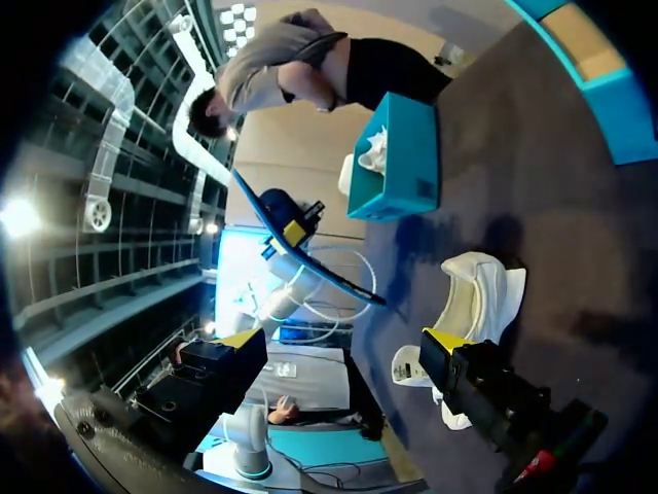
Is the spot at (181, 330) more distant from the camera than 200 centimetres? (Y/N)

Y.

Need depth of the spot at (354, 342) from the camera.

102.3 centimetres.

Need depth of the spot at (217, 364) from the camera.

About 6.2 centimetres.

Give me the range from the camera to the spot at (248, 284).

Estimated at 181.9 centimetres.

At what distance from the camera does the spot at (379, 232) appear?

It's 83.8 centimetres away.

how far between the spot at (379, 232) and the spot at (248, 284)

145.3 centimetres or so.

